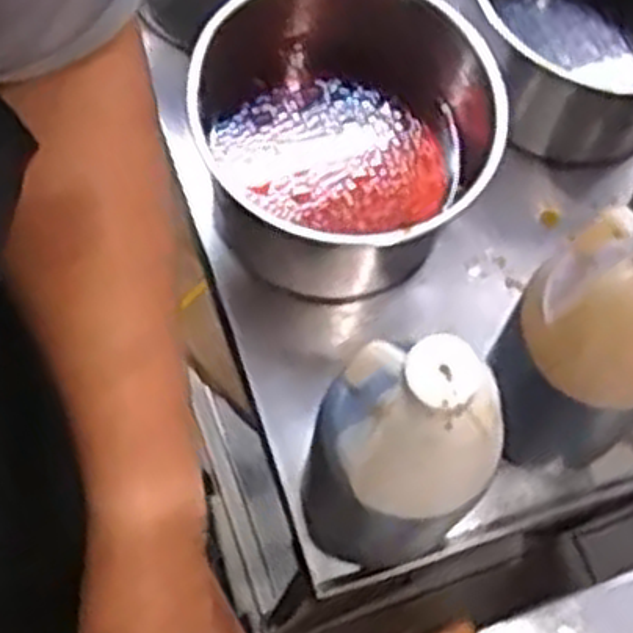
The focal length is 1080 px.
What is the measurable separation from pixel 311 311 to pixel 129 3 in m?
0.30

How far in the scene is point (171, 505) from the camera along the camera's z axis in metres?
0.49

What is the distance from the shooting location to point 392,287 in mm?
684

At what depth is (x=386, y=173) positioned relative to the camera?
0.66m

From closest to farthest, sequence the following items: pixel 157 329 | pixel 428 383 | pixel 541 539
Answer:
1. pixel 428 383
2. pixel 157 329
3. pixel 541 539

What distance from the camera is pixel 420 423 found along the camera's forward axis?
0.44 metres

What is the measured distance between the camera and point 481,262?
0.68m

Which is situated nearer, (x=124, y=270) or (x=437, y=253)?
(x=124, y=270)

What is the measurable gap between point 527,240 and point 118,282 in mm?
330

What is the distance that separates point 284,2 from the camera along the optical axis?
0.58 metres

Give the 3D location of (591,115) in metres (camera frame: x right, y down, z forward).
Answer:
(0.183, -0.134, 0.720)

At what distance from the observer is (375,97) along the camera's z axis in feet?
2.16

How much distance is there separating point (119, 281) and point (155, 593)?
14.2 centimetres

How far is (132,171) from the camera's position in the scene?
45.4 centimetres

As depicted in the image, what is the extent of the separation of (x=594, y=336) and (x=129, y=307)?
0.21 m

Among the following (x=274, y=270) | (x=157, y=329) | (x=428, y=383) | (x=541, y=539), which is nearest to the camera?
(x=428, y=383)

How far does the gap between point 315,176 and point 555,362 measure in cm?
21.3

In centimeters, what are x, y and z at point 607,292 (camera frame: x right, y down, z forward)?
(12.8, -1.1, 48.5)

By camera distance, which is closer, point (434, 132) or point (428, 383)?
point (428, 383)

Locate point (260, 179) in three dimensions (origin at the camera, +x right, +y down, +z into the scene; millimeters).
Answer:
(-34, -85, 662)

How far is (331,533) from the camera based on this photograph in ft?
2.02

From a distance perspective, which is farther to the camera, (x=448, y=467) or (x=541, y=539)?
(x=541, y=539)

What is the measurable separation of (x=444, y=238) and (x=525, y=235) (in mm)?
59
